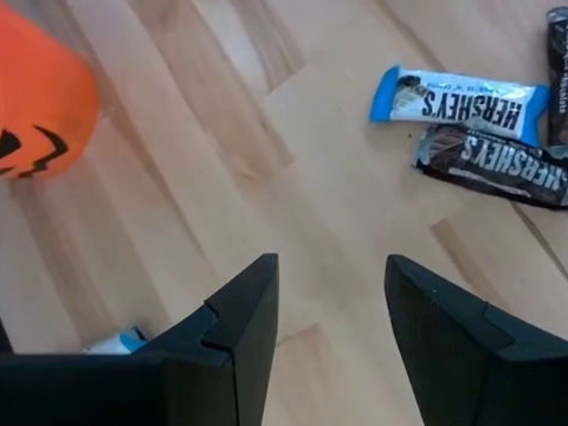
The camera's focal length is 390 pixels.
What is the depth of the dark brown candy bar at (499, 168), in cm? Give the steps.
Actual size ≈ 3.1 cm
Edge pixels: (492, 195), (507, 139)
Apparent size = sqrt((507 - 492)^2 + (195 - 139)^2) = 58 px
Distance = focal length * actual size / apparent size = 390 * 3.1 / 58 = 20.8 cm
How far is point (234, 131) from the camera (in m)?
0.261
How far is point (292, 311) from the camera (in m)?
0.242
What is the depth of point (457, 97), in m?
0.208
